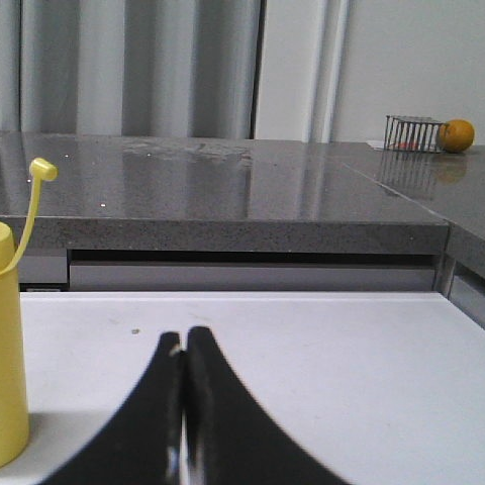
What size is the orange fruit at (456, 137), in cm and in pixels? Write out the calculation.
Real size: about 6.9 cm
Endpoints: (456, 119), (456, 153)
Apparent size = 153 - 119 = 34 px
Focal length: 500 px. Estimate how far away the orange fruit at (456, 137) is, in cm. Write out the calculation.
Distance = focal length * real size / apparent size = 500 * 6.9 / 34 = 101.5 cm
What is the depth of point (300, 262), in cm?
62.5
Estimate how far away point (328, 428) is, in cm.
39.1
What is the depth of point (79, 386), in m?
0.430
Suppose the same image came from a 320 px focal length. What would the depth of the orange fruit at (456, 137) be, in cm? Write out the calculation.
Distance = focal length * real size / apparent size = 320 * 6.9 / 34 = 64.9 cm
